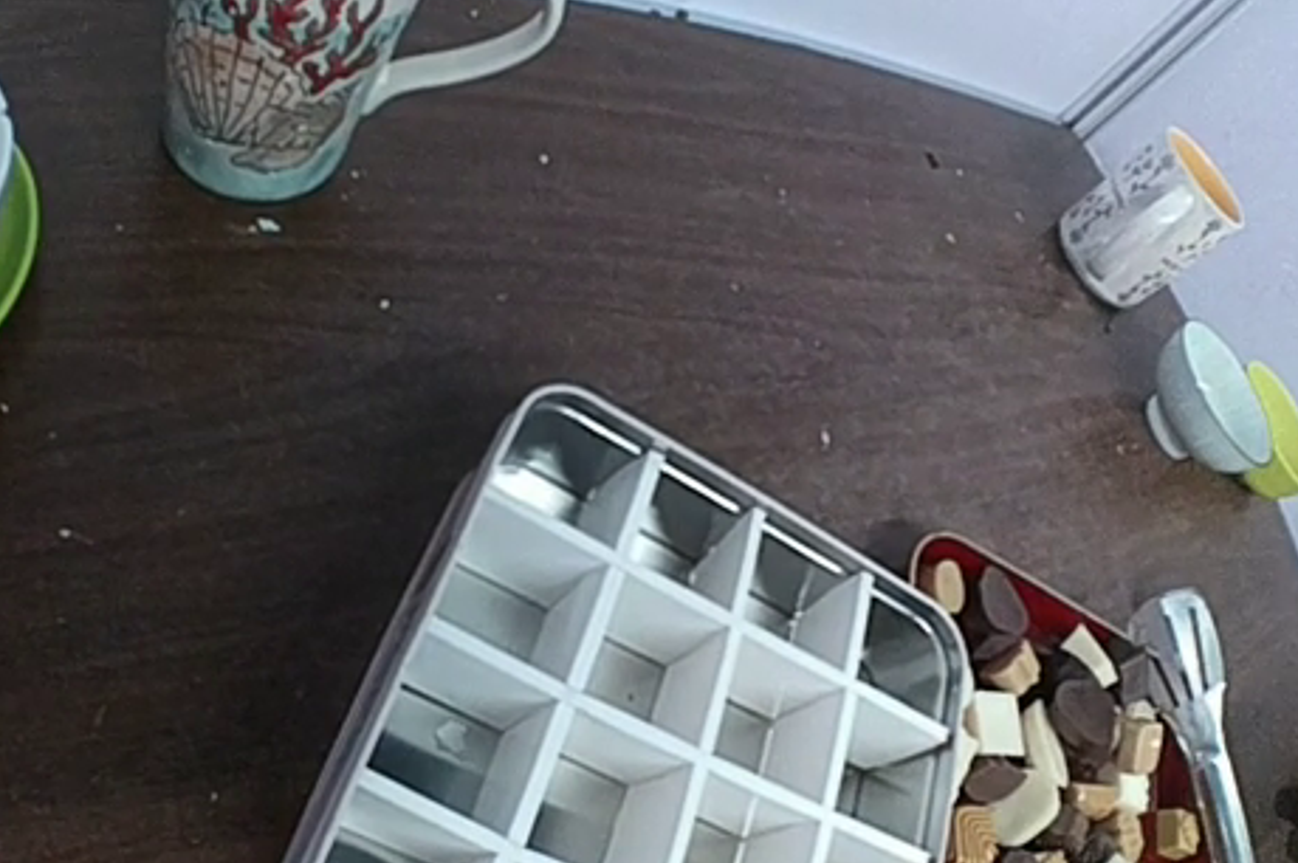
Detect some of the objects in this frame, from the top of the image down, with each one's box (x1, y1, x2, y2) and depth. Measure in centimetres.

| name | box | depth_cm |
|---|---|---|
| white patterned cup | [1061, 130, 1244, 307] | 54.3 |
| white bowl | [1146, 322, 1273, 474] | 50.4 |
| chocolate candy | [920, 558, 965, 615] | 38.1 |
| chocolate candy | [976, 567, 1030, 640] | 39.1 |
| chocolate candy | [979, 640, 1041, 697] | 37.5 |
| chocolate candy | [1050, 680, 1120, 761] | 36.8 |
| chocolate candy | [962, 756, 1027, 804] | 35.0 |
| chocolate candy | [1033, 804, 1092, 855] | 34.9 |
| chocolate candy | [1157, 809, 1202, 860] | 39.4 |

